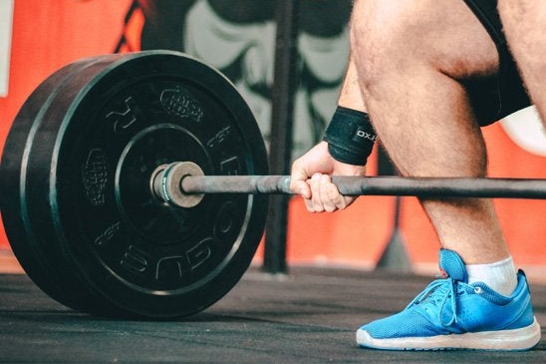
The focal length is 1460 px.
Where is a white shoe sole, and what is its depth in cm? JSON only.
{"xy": [457, 341], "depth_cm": 222.2}
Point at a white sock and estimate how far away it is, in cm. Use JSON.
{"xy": [495, 275], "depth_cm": 224.3}
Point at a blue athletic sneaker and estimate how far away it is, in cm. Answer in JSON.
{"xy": [457, 317], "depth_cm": 220.7}
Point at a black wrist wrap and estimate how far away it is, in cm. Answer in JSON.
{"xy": [350, 137], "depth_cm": 236.7}
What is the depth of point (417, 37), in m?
2.24
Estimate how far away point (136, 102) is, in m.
2.50
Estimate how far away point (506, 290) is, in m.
2.26
